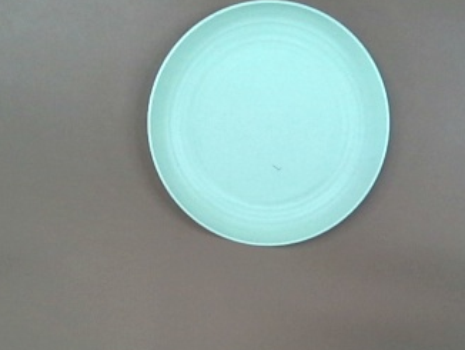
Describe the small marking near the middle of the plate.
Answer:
A small, thin dark mark
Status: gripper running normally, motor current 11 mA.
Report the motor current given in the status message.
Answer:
11 mA
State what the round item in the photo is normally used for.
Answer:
Serving or holding food
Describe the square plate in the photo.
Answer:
The plate is round, not square.
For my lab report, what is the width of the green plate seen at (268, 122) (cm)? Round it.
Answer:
Something like 23 cm.
